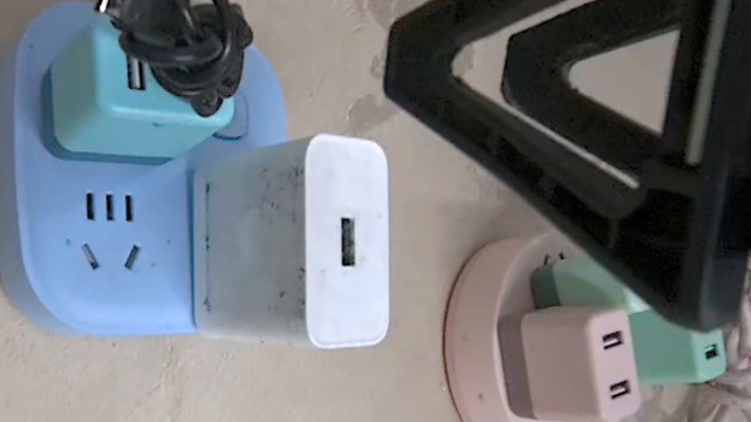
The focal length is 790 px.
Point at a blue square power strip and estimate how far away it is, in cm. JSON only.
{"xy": [89, 217], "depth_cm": 22.9}
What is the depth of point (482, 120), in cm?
15.9
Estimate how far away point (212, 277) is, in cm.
24.7
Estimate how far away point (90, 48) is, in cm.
20.2
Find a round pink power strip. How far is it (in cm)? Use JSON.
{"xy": [487, 299], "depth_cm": 35.1}
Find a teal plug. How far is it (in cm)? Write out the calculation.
Position in the image: (113, 114)
Edges: (53, 63), (188, 151)
Size in the image = √((188 − 53)² + (151 − 63)²) = 161 px
Physical size ≈ 4.3 cm
Depth = focal length × physical size ÷ size in the image = 790 × 4.3 ÷ 161 = 21.1 cm
